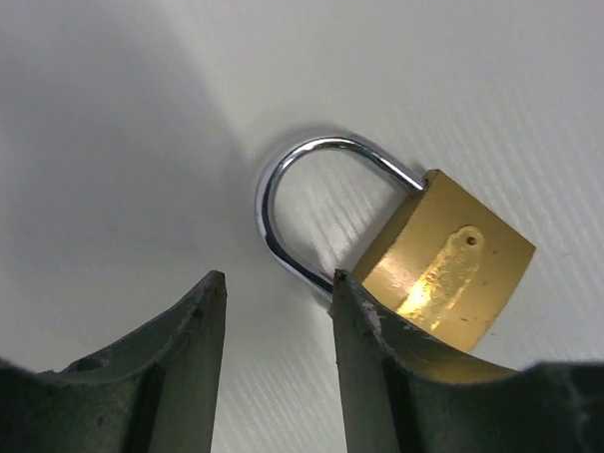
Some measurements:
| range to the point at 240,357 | 17 cm. |
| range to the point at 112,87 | 15 cm. |
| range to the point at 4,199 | 15 cm. |
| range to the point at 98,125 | 15 cm. |
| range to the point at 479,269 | 16 cm. |
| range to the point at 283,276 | 16 cm. |
